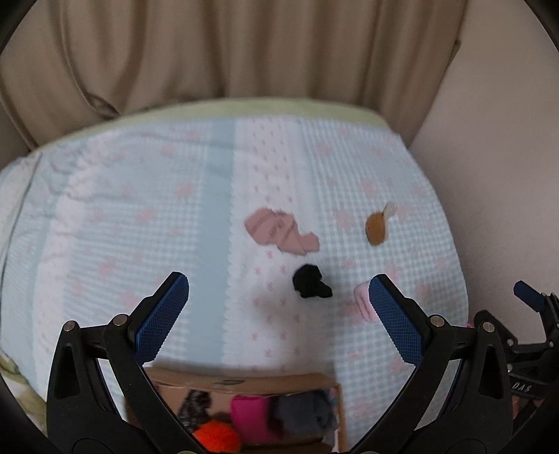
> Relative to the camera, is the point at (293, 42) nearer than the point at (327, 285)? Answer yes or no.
no
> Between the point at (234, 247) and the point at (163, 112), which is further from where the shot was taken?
the point at (163, 112)
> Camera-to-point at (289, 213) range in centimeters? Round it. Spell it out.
forty-seven centimetres
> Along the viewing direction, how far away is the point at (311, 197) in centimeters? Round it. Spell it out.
forty-nine centimetres
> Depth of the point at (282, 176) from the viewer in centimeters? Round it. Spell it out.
fifty-two centimetres
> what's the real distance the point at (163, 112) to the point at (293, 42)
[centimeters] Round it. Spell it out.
forty-nine centimetres
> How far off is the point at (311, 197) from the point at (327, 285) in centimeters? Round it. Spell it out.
twenty-one centimetres
